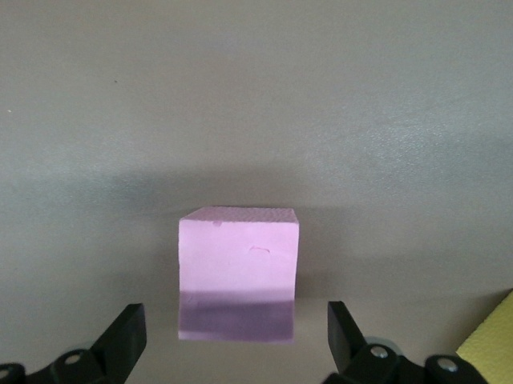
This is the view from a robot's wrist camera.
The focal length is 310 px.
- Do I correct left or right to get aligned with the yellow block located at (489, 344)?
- Right.
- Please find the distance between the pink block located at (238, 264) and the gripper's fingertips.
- Around 0.026 m.
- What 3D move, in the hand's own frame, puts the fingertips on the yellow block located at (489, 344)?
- 0.155 m to the right; 0.038 m down; 0.023 m forward.
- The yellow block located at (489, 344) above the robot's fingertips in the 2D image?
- No.
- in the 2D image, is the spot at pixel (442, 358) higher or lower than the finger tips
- Lower.
